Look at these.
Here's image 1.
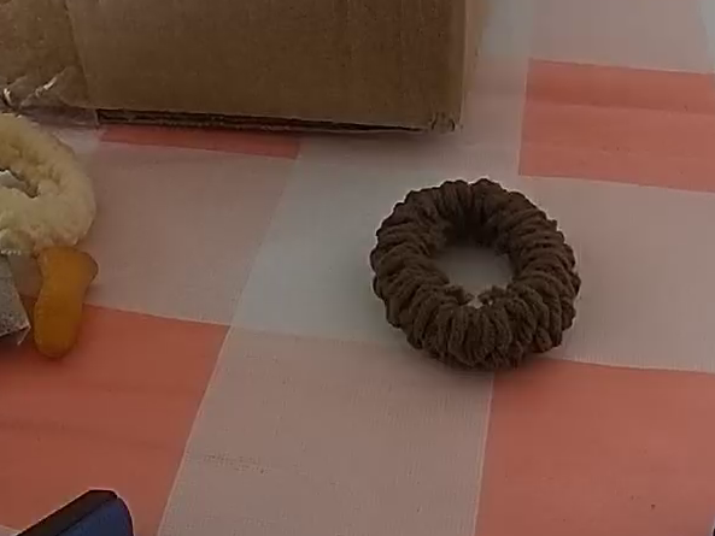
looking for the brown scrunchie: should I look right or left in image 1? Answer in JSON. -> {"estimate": "right"}
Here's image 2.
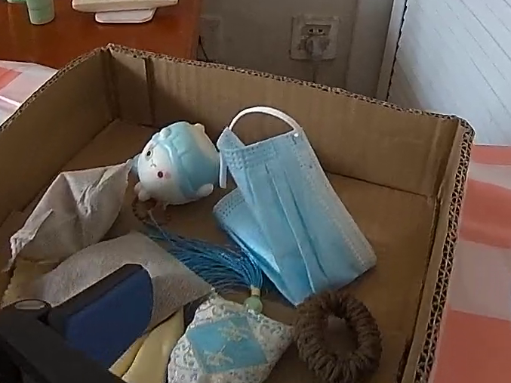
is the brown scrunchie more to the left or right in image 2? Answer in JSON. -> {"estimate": "right"}
